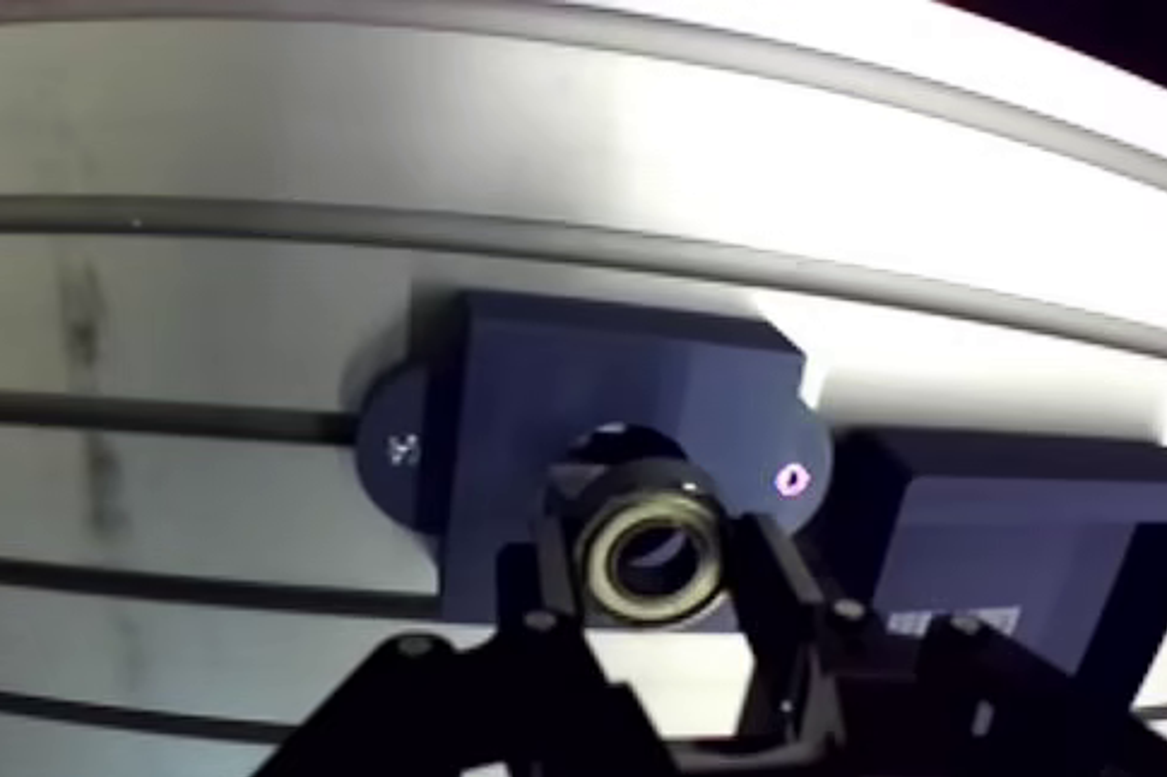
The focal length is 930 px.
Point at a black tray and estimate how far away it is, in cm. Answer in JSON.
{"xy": [1031, 508], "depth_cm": 21.0}
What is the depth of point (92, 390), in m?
0.211
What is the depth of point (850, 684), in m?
0.110
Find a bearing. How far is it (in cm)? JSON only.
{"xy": [653, 556], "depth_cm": 18.0}
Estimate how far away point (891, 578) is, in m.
0.246
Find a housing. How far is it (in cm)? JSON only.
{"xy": [621, 386], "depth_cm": 19.6}
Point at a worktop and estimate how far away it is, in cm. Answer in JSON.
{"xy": [83, 145], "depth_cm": 18.6}
